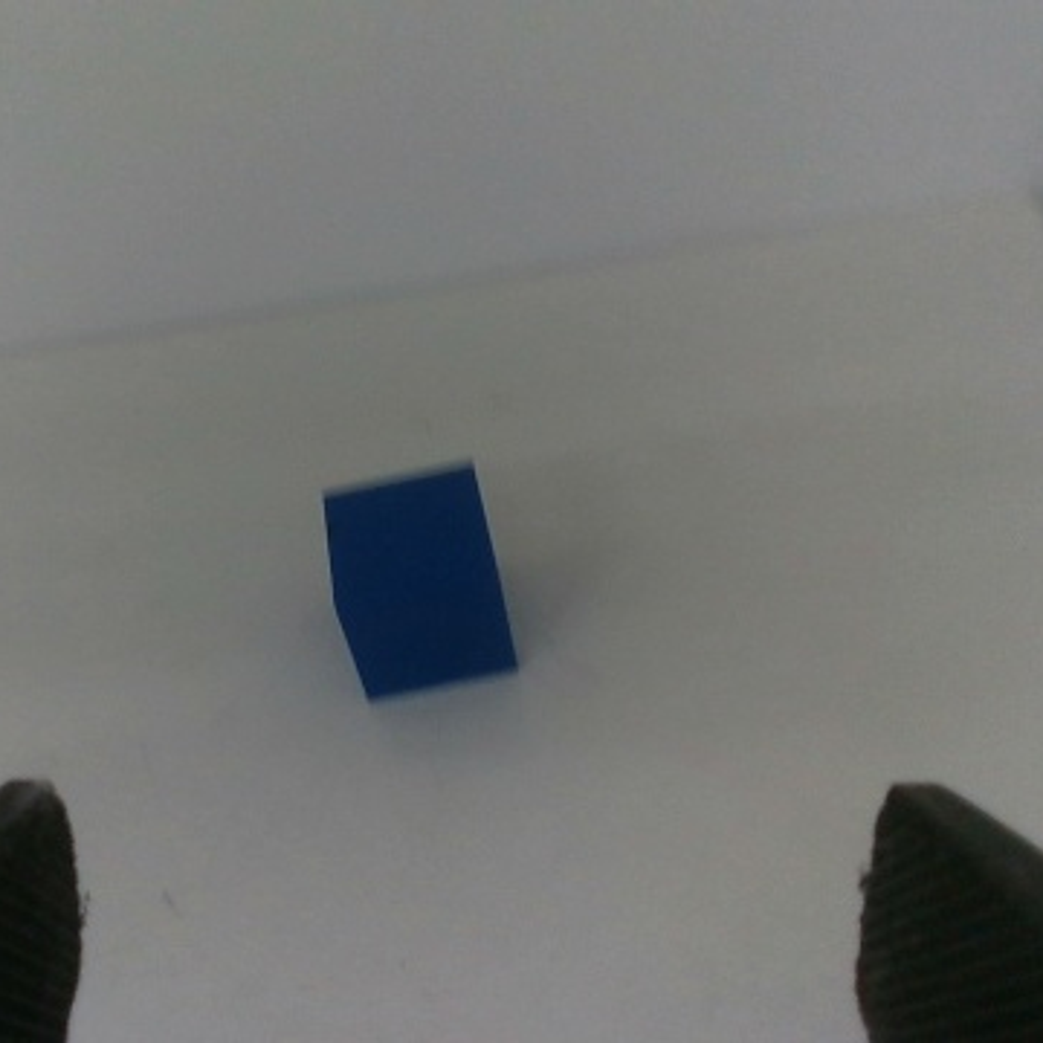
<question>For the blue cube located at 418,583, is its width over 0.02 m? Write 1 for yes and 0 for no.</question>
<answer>1</answer>
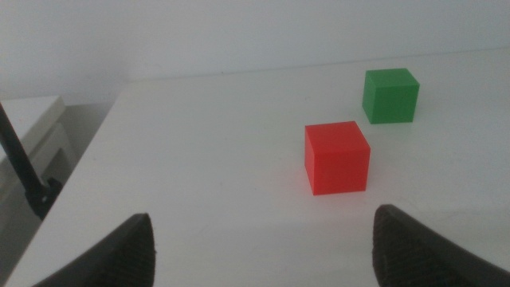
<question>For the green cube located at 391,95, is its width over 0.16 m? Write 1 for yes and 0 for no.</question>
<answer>0</answer>
